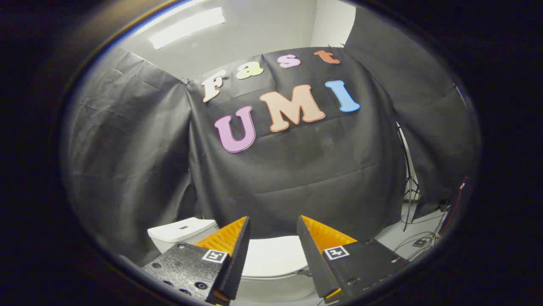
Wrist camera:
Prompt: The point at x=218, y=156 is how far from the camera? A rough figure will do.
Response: The range from the camera to the point at x=218, y=156 is 84 cm.

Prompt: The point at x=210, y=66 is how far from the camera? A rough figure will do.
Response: The range from the camera to the point at x=210, y=66 is 115 cm.

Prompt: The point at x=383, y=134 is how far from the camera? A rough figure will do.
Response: The range from the camera to the point at x=383, y=134 is 66 cm.

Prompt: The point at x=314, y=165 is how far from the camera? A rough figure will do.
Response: The range from the camera to the point at x=314, y=165 is 70 cm.

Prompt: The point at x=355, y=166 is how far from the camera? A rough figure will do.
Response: The range from the camera to the point at x=355, y=166 is 66 cm.

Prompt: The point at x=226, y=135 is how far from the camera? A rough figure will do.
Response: The range from the camera to the point at x=226, y=135 is 86 cm.

